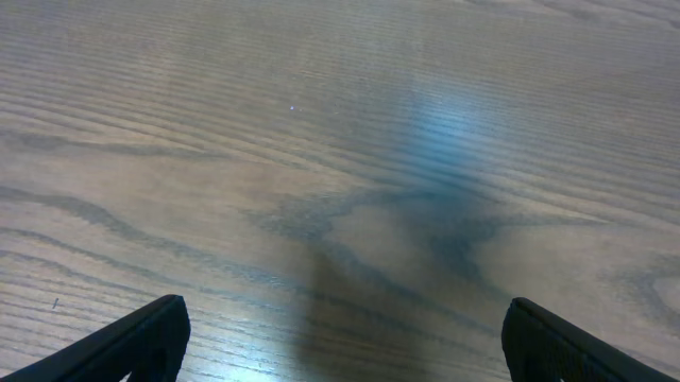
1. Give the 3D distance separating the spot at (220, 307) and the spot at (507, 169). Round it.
0.20 metres
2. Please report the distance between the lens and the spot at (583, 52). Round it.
0.27 metres
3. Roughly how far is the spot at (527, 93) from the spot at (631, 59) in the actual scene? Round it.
0.09 metres
